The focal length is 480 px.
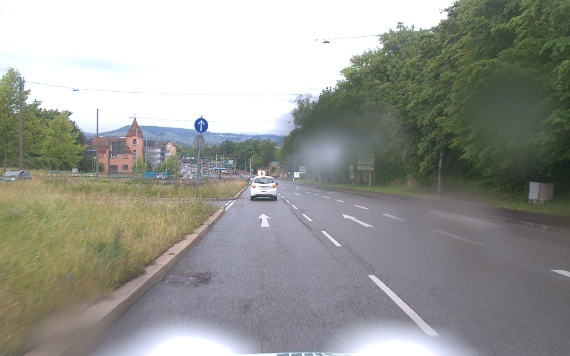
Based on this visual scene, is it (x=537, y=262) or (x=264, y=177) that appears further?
(x=264, y=177)

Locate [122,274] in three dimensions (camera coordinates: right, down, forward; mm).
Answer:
(-2070, 1170, 5929)

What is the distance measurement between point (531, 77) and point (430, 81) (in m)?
15.5

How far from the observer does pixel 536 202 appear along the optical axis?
2061 centimetres

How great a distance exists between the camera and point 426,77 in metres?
37.8

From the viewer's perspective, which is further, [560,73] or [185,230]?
[560,73]

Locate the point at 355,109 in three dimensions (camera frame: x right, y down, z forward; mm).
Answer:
(8175, -7842, 59794)

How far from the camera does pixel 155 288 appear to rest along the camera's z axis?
6.51 metres

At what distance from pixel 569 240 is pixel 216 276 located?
911 cm

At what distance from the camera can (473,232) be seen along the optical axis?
1290 cm

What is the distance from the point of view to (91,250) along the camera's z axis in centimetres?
618

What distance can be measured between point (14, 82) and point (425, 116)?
52132 millimetres

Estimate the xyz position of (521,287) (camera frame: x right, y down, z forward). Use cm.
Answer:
(323, 149, 668)

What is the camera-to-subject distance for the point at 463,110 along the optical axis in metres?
25.3

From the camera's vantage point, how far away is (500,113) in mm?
18077

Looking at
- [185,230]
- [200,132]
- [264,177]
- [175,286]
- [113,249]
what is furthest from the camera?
[264,177]

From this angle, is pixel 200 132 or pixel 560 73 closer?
pixel 560 73

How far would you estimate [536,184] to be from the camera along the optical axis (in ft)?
78.0

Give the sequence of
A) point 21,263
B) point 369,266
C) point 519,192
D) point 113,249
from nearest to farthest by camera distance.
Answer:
point 21,263 < point 113,249 < point 369,266 < point 519,192

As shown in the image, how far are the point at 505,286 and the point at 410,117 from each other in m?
32.0

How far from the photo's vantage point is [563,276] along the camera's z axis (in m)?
7.53

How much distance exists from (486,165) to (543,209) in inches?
310

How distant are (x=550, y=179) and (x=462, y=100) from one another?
7036mm
